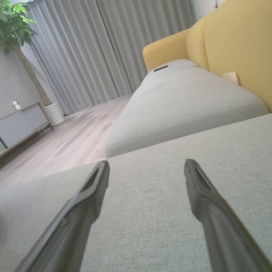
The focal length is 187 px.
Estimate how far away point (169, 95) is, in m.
0.810
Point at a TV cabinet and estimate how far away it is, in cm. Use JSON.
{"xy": [11, 126], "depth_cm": 232.5}
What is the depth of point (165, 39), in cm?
257.3
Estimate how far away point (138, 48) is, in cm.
338.7
